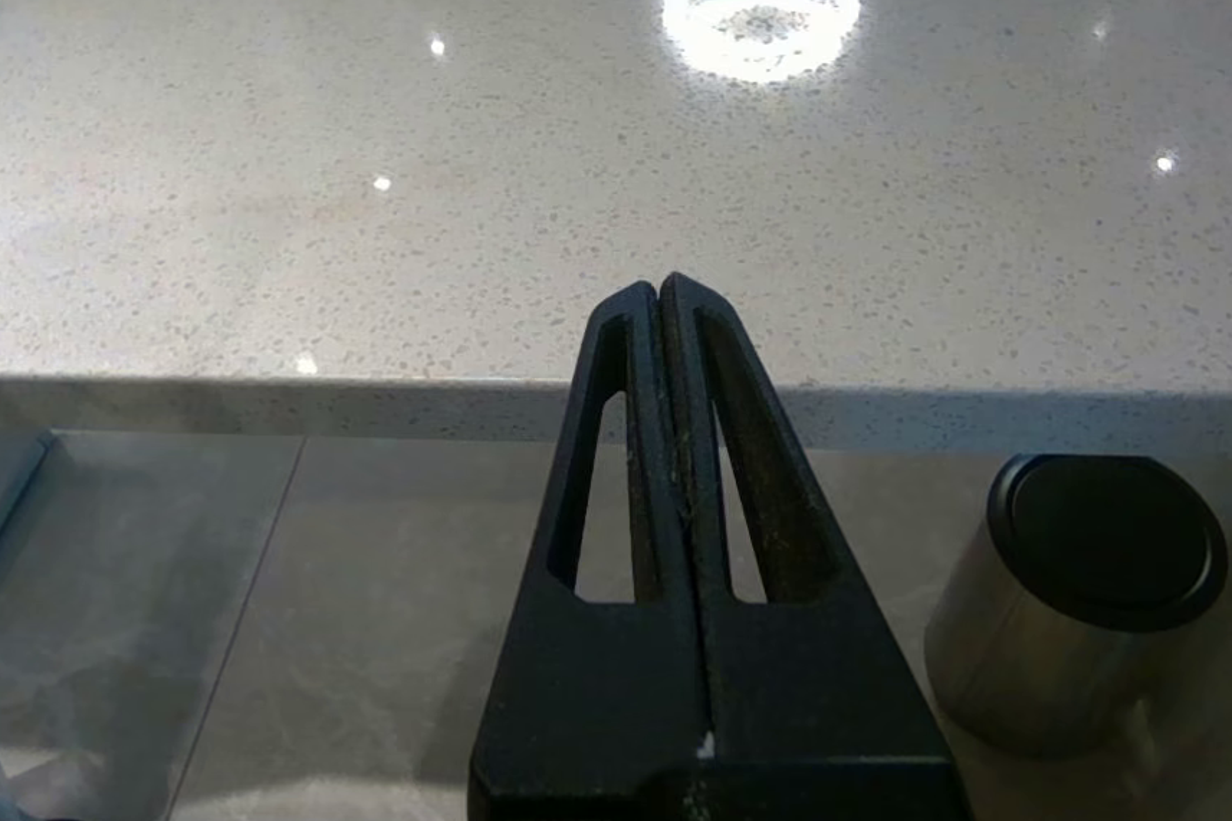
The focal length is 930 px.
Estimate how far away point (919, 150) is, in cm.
40.0
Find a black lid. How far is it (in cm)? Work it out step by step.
Location: (1109, 542)
Edge pixels: (995, 544), (1225, 544)
Span in pixels = 1225 - 995 = 230 px
Actual span: about 19.9 cm
Depth = focal length * actual span / span in pixels = 930 * 19.9 / 230 = 80.5 cm
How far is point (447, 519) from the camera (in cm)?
124.3
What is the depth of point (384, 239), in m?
0.397
